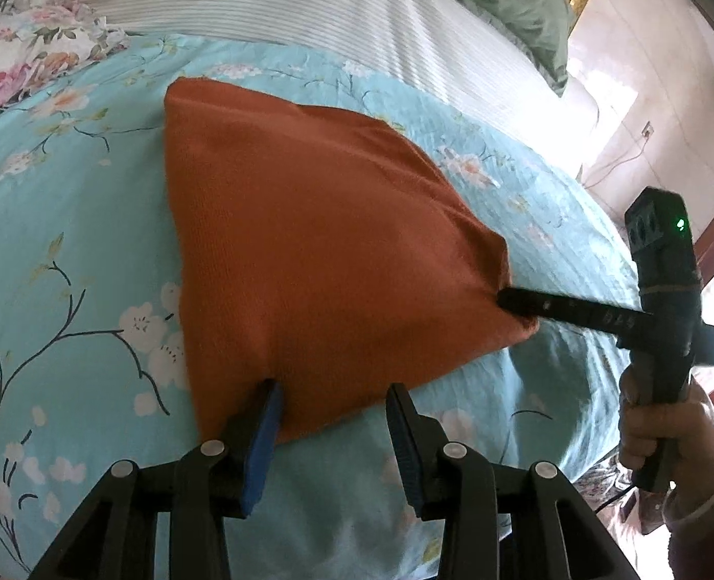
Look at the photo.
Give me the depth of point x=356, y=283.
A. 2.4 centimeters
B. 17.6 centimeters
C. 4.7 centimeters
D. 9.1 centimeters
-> B
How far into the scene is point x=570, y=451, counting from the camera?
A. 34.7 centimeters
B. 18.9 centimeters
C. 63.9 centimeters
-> B
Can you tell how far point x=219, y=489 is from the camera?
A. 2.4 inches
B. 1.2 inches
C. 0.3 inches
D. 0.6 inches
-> A
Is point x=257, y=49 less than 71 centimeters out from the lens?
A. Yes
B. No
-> A
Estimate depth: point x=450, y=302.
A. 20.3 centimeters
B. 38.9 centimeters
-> A
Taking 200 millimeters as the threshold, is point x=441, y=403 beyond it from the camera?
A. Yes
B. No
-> B
